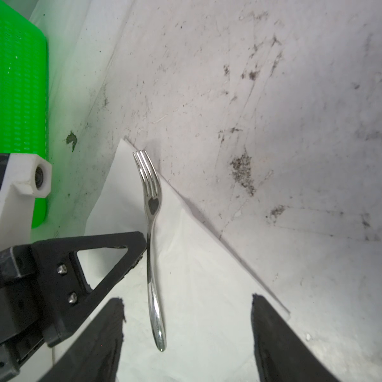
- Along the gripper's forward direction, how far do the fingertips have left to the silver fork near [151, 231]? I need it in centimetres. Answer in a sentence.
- The silver fork near [151, 231] lies ahead of the gripper tips, along the gripper axis, by 9.7 centimetres.
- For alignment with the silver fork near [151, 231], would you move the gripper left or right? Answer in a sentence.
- Horizontally, the silver fork near [151, 231] is offset from the gripper to the left.
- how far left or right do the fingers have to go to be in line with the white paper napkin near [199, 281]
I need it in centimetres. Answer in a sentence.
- Measured sideways from the fingers, the position of the white paper napkin near [199, 281] is 1.4 centimetres to the right.
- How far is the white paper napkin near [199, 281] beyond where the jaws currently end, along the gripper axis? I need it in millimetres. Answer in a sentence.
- The along-axis distance from the fingertips to the white paper napkin near [199, 281] works out to 56 millimetres.
